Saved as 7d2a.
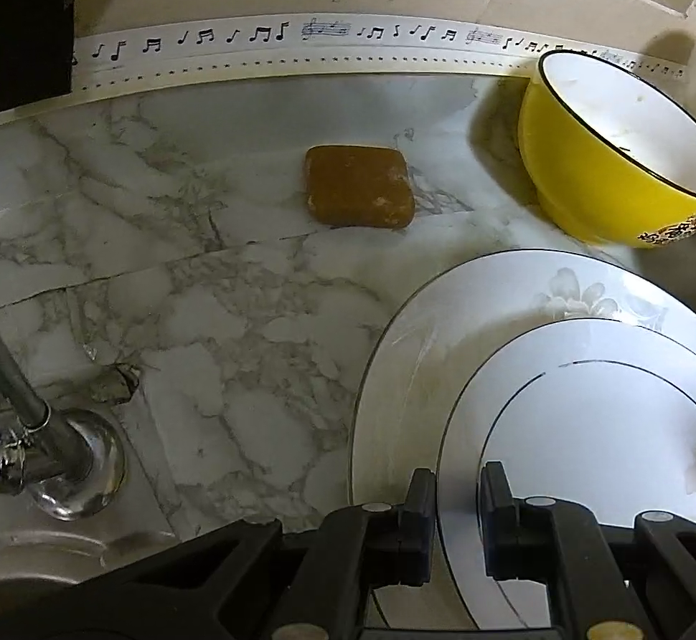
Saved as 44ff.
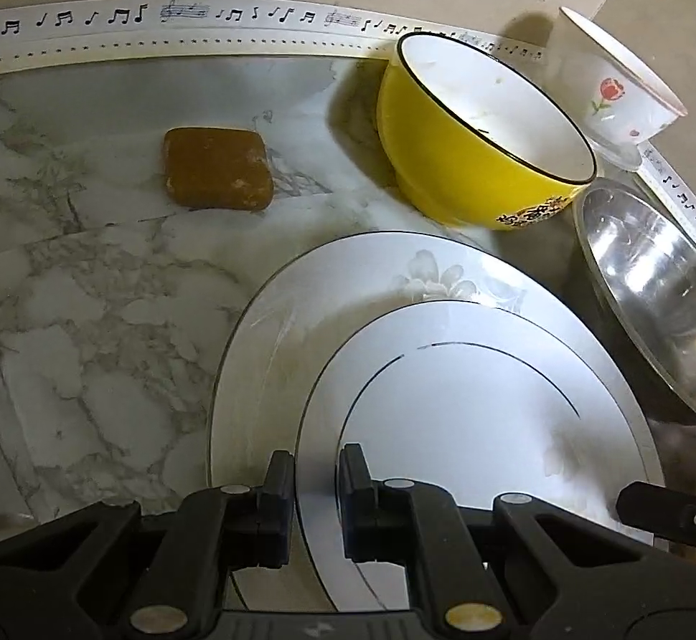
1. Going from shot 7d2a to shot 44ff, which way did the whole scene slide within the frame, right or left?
left
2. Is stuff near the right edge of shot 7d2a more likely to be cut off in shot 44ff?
no
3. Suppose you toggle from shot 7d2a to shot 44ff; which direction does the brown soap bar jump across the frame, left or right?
left
